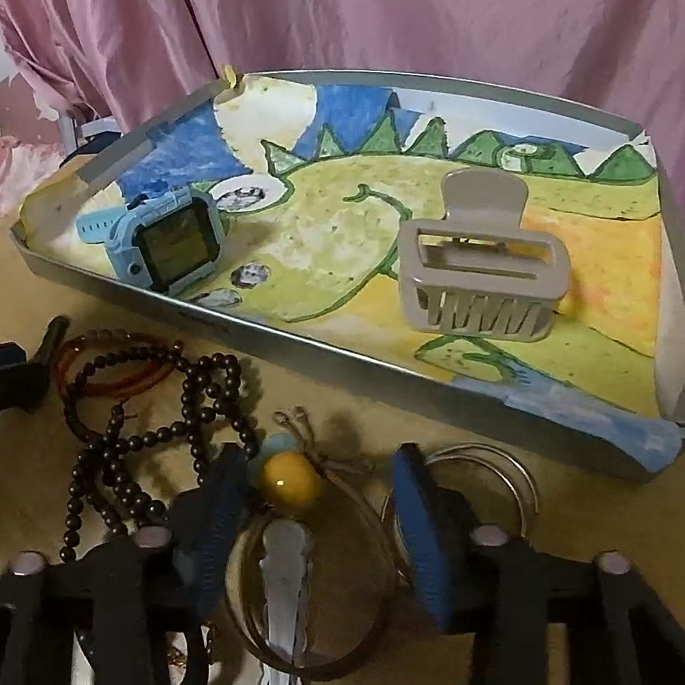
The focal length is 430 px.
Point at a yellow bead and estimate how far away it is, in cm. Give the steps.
Position in the image: (289, 478)
Opposite edges: (267, 460), (312, 504)
Apparent size = √((312 - 267)² + (504 - 460)²) = 63 px
True size ≈ 1.7 cm
Depth = focal length · true size / apparent size = 430 · 1.7 / 63 = 11.6 cm
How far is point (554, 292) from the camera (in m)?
0.12
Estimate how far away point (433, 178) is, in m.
0.23
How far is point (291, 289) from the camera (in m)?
0.18
